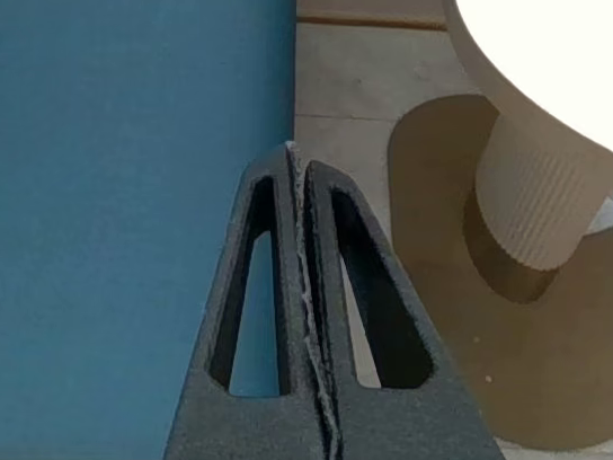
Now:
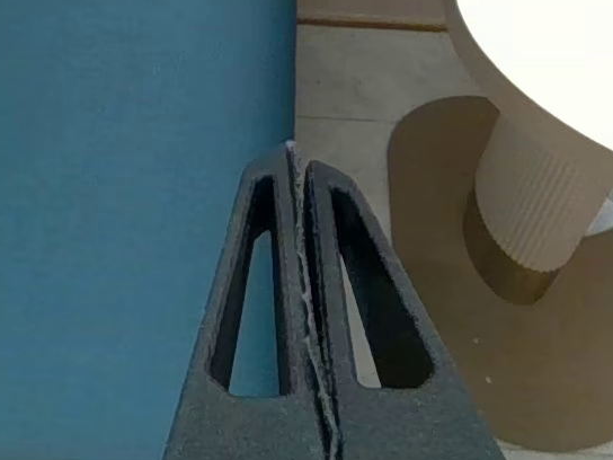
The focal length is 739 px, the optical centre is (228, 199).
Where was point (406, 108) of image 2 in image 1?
[406, 107]
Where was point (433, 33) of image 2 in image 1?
[432, 31]
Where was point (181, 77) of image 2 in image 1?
[181, 76]
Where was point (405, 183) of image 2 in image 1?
[404, 182]
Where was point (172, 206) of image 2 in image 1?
[172, 206]
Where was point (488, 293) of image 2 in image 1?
[488, 292]
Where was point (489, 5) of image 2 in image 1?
[488, 4]
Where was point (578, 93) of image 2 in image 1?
[578, 92]
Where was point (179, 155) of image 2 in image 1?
[178, 154]
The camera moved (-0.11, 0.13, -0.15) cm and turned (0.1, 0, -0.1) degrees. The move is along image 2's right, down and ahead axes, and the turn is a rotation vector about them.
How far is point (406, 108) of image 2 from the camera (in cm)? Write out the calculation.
In image 1: (406, 107)
Lens distortion: small
Without the rotation = (406, 107) rotated by (-0.1, 0, 0.1) degrees = (406, 109)
Shift in y = 109 - 108 = 1 px, too small to triangulate
Depth by eye ~ 148.0 cm
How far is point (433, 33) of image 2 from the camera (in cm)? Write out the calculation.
In image 1: (432, 31)
Lens distortion: small
Without the rotation = (432, 31) rotated by (-0.1, 0, 0.1) degrees = (432, 33)
Shift in x = 432 - 433 = -1 px, too small to triangulate
Depth by eye ~ 164.8 cm
